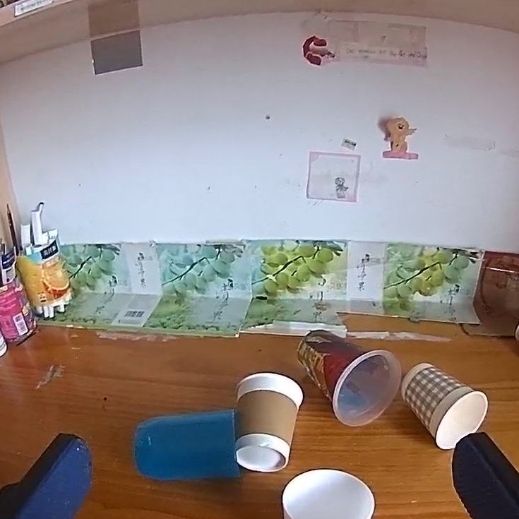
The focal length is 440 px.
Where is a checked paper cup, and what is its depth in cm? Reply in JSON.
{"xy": [443, 414], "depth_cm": 40.1}
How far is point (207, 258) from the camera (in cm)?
68.9
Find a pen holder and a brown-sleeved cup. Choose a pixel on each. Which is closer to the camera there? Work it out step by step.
Pen holder: pixel (9, 307), depth ≈ 60.5 cm
Brown-sleeved cup: pixel (265, 421), depth ≈ 41.1 cm
Depths: 41.1 < 60.5
Answer: brown-sleeved cup
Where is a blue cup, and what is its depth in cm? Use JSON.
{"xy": [186, 446], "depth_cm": 39.0}
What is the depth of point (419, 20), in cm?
45.0
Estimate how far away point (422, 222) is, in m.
0.606
